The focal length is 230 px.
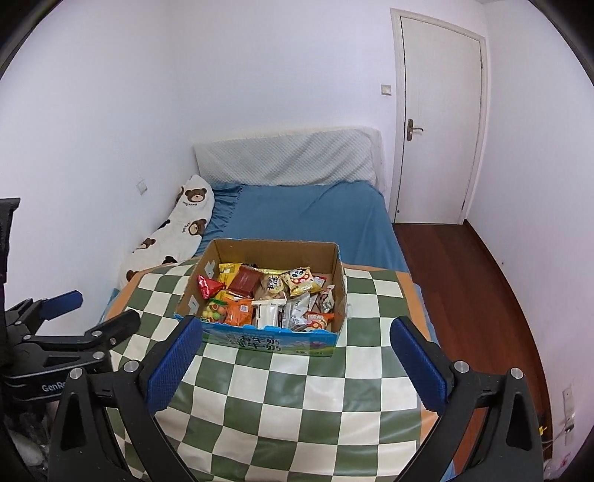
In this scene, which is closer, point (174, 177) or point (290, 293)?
point (290, 293)

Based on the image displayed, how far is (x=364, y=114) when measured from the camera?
1354mm

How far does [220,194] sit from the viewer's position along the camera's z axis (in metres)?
1.646

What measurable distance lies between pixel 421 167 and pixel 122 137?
2049 mm

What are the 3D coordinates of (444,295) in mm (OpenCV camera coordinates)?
(1039, 308, 1302)

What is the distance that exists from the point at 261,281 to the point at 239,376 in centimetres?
24.3

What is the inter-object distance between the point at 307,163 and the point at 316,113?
0.380m

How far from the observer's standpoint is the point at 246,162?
1.620 metres

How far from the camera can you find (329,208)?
1.394 meters

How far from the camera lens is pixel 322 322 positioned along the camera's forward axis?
18.04 inches

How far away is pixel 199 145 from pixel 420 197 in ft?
6.062

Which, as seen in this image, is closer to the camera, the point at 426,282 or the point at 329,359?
the point at 329,359

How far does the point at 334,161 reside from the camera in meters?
1.553

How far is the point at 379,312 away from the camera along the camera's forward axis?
502 millimetres

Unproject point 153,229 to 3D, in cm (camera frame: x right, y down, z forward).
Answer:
(-85.9, -12.7, 124.7)

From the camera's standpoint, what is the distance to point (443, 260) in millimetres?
1529

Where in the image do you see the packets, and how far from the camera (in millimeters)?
(267, 297), 529 millimeters
